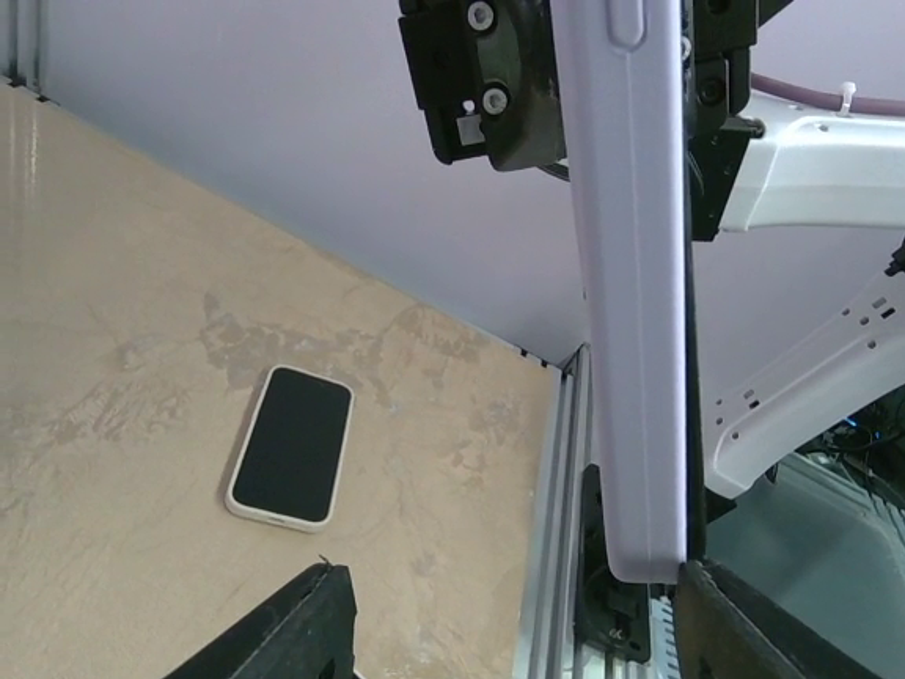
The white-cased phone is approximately 7.6 centimetres in width.
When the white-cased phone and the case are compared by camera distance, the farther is the white-cased phone.
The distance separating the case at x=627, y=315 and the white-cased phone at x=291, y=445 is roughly 44.4 centimetres.
